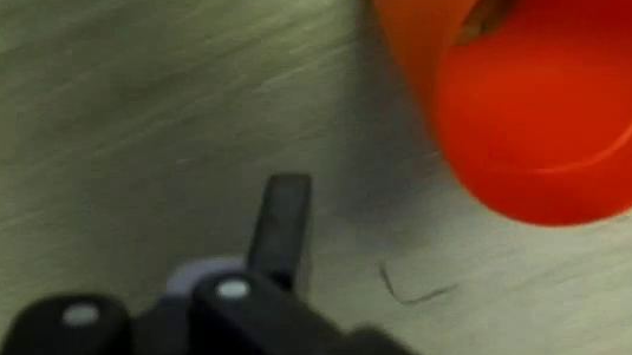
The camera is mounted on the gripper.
Q: Of the spot at (354,191) and the spot at (103,341), which is a longer way from the camera?
A: The spot at (354,191)
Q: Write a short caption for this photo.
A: A bright orange-red cup near a black gripper on a wood-grain surface.
Q: Camera-to-cup at pixel (580,61) range, in cm?
A: 27.7 cm
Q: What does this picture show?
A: It is a blurry wrist-camera view of a pale wood-grain surface with an orange-red cup-like container at the upper right, a dark gripper at the bottom, and a thin, dark curved mark or strand on the surface.
